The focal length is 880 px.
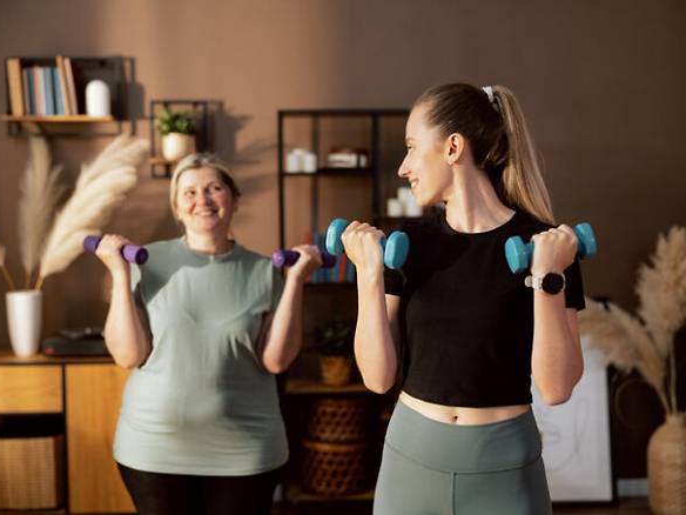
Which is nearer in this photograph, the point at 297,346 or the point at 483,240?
the point at 483,240

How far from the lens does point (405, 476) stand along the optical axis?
1.48m

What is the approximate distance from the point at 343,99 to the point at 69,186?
130 cm

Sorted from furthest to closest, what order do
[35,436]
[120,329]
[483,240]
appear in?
[35,436]
[120,329]
[483,240]

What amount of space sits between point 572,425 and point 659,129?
1404 mm

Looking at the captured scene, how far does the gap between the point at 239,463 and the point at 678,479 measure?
229 centimetres

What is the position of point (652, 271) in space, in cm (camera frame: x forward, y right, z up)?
(374, 132, -6)

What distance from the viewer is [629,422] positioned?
4096 mm

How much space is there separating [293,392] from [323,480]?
0.40 meters

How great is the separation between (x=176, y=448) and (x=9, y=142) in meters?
2.32

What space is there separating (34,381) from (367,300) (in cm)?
252

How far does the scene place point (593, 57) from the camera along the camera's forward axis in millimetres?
4002

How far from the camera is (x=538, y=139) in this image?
13.2ft

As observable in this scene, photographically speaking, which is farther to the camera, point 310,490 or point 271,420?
point 310,490

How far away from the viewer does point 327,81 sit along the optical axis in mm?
3980

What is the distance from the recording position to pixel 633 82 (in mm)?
4018

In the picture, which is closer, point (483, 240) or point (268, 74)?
point (483, 240)

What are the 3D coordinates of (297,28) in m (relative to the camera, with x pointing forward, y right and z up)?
(3.98, -0.20, 1.03)

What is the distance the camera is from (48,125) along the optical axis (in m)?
4.01

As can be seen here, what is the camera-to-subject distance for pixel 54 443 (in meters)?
3.58

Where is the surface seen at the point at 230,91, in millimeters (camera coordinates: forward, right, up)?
(3991, -506, 749)

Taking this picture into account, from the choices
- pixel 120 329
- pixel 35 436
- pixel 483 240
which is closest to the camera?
pixel 483 240

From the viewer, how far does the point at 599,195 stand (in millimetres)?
4044
